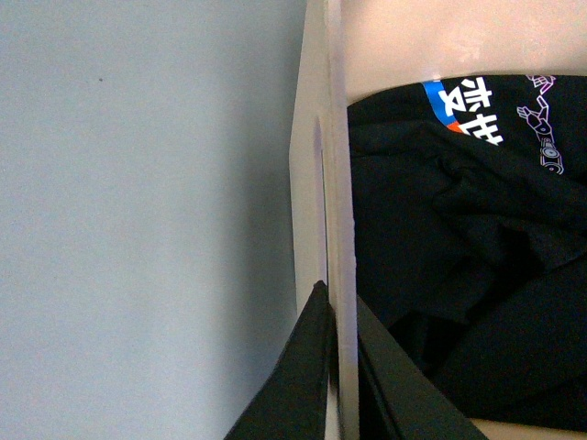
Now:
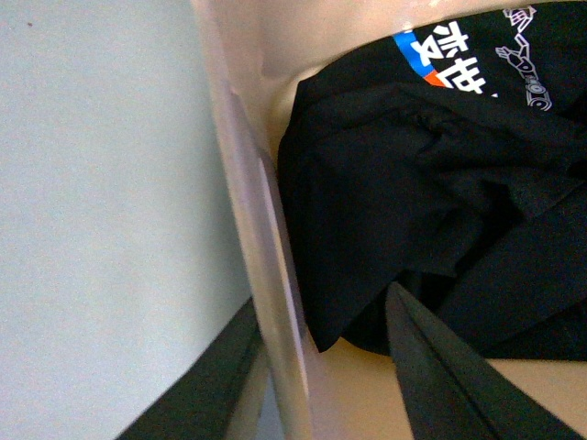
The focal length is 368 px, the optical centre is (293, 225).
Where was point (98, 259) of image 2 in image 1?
[141, 291]
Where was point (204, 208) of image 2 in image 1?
[242, 251]
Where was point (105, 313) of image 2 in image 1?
[142, 341]
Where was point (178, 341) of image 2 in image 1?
[207, 373]
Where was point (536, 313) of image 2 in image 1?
[547, 374]
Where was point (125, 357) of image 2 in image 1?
[156, 385]
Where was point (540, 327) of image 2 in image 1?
[551, 388]
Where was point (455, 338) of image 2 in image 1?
on the gripper
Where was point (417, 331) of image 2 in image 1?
on the gripper
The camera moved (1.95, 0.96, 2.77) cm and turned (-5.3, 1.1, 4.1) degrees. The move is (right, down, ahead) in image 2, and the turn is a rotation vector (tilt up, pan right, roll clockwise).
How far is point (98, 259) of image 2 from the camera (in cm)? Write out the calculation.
In image 1: (141, 291)
Lens distortion: small
Without the rotation = (141, 291) rotated by (5.3, -1.1, -4.1) degrees = (139, 268)
Disparity in x = 139 - 98 = 41 px
Pixels from centre = 139 - 293 = -154 px
Depth = (focal length · move right - pixels from centre · move ahead) / disparity = (368 · 1.95 - (-154) · 2.77) / 41 = (717.6 - (-426.58)) / 41 = 1144.18 / 41 = 27.9 cm
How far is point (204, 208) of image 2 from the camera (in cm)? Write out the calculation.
In image 1: (242, 251)
Lens distortion: small
Without the rotation = (242, 251) rotated by (5.3, -1.1, -4.1) degrees = (236, 221)
Disparity in x = 236 - 204 = 32 px
Pixels from centre = 236 - 293 = -57 px
Depth = (focal length · move right - pixels from centre · move ahead) / disparity = (368 · 1.95 - (-57) · 2.77) / 32 = (717.6 - (-157.89)) / 32 = 875.49 / 32 = 27.4 cm
